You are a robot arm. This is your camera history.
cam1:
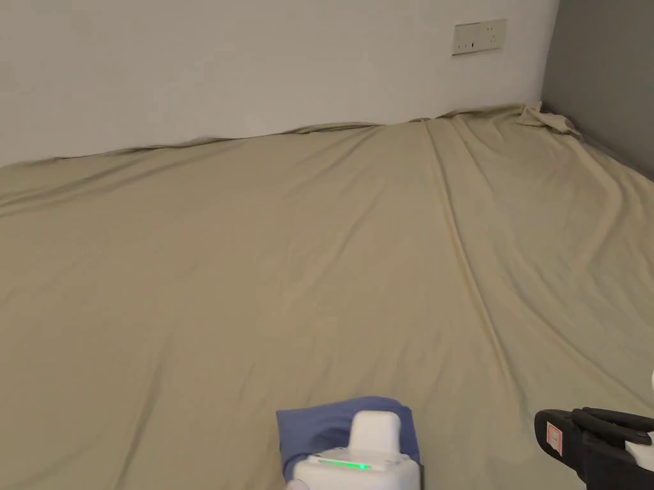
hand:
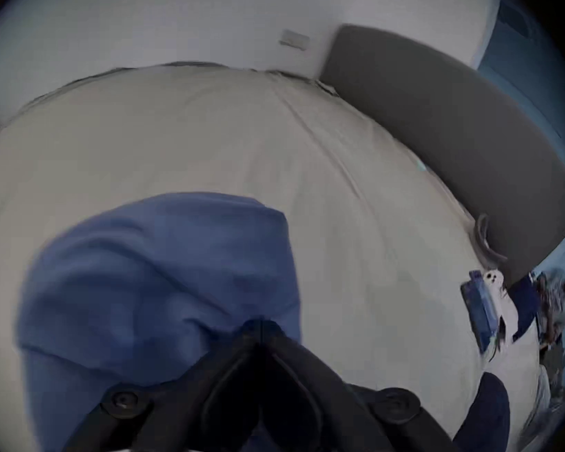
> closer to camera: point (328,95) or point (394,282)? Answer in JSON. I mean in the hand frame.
{"value": "point (394,282)"}
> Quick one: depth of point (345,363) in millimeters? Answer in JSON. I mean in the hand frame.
{"value_mm": 133}
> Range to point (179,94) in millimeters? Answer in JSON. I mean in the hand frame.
{"value_mm": 387}
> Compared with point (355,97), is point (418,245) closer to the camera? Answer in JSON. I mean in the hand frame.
{"value": true}
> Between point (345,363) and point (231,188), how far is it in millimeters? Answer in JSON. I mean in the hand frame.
{"value_mm": 208}
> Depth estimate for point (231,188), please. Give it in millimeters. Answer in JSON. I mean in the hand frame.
{"value_mm": 212}
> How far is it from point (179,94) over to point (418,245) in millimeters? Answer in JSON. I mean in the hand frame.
{"value_mm": 618}
